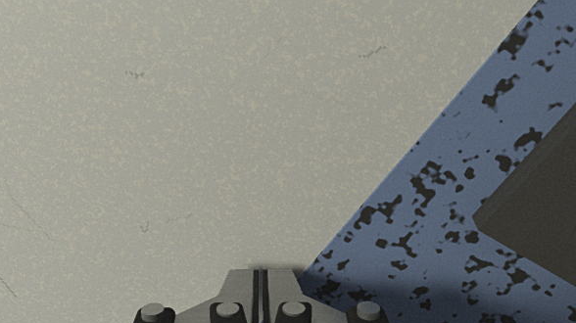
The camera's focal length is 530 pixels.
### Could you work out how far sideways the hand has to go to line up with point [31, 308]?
left by 2.5 in

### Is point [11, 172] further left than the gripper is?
yes

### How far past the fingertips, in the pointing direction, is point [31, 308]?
around 0.6 in

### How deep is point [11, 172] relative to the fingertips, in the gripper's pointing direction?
around 0.3 in

